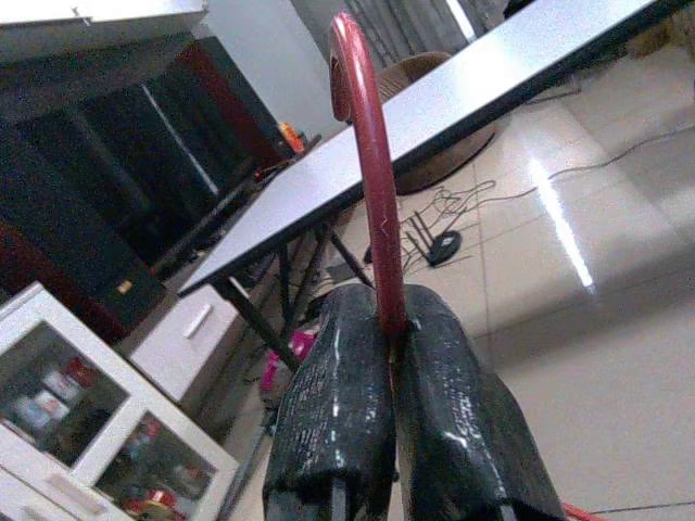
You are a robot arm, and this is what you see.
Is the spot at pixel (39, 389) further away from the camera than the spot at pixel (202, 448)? Nope.
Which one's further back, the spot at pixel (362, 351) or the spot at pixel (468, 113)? I think the spot at pixel (468, 113).
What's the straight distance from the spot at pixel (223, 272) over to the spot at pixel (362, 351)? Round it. About 0.81 meters apart.
